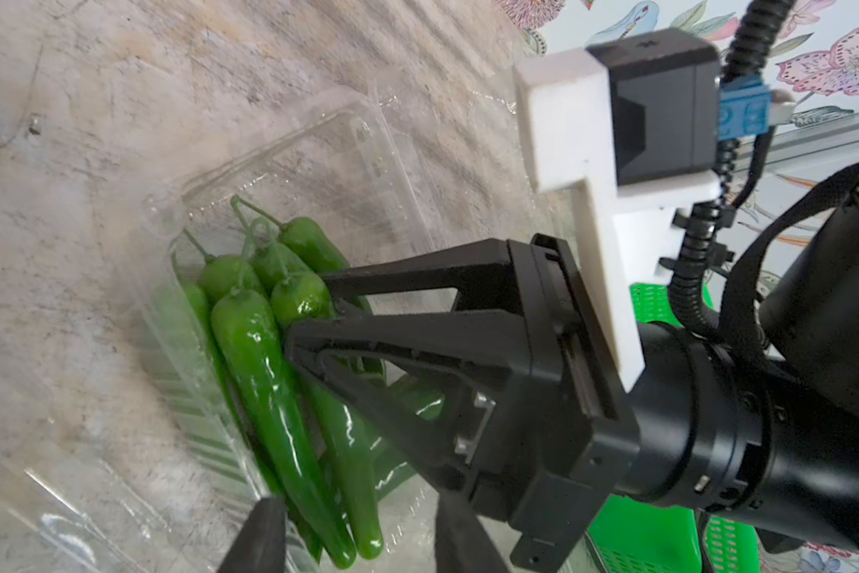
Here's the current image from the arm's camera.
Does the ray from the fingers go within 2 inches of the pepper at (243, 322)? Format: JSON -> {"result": true}
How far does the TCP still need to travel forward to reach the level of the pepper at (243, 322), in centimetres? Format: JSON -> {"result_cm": 6.9}
